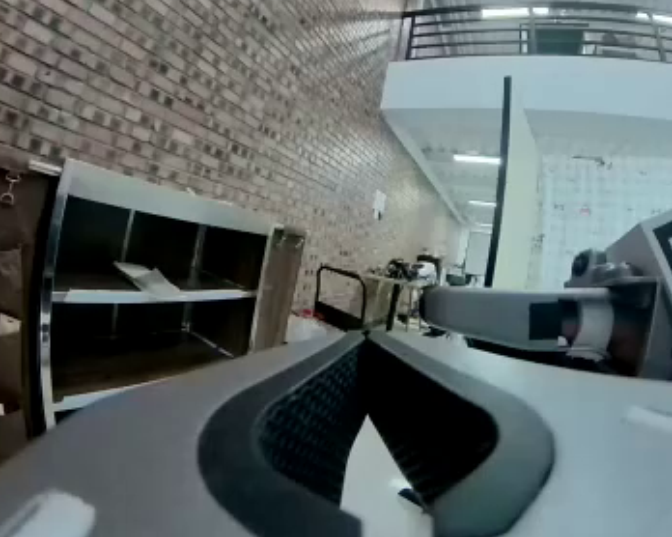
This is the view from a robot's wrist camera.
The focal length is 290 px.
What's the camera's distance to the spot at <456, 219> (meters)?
5.89 m

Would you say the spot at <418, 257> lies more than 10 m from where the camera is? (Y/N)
N

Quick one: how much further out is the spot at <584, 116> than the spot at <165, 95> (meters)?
0.73 m

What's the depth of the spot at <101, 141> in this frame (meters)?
0.89 m

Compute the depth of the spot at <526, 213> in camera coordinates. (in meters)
1.27 m

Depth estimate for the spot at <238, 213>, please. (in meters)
0.98 m

